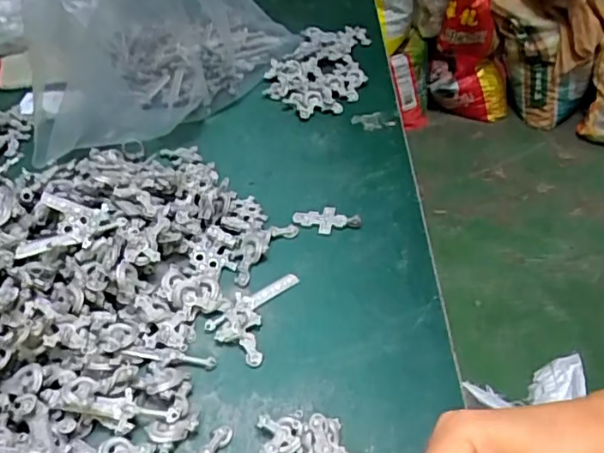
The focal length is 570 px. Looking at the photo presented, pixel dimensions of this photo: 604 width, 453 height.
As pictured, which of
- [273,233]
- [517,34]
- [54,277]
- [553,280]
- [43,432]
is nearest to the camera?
[43,432]

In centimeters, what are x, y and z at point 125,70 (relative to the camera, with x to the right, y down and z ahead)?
(-21.9, -19.4, 71.8)

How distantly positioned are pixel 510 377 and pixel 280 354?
3.230ft

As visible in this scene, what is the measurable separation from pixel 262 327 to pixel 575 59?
179.7cm

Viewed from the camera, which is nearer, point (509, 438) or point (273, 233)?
point (509, 438)

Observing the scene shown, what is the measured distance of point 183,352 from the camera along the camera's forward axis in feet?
1.309

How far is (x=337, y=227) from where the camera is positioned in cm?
48.4

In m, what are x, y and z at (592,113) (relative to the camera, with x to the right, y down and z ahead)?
(0.961, -0.373, 1.840)

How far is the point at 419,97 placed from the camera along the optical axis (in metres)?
2.029

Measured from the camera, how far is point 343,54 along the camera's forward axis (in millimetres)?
722

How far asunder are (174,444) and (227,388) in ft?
0.162

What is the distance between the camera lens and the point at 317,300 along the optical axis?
428 millimetres

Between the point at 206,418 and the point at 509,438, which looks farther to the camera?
the point at 206,418

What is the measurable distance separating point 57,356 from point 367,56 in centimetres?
51.2

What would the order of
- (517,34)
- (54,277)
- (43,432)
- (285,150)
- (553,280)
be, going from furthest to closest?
1. (517,34)
2. (553,280)
3. (285,150)
4. (54,277)
5. (43,432)

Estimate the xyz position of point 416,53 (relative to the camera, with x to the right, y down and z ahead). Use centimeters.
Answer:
(40.7, -61.5, 200.3)

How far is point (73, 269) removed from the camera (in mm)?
431

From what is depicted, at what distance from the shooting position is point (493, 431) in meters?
0.244

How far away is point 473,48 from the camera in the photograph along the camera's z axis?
1.923m

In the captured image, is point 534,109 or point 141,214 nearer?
point 141,214

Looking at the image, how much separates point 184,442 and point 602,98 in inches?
73.70

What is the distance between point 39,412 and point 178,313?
0.338 feet

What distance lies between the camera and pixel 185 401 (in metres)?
0.370
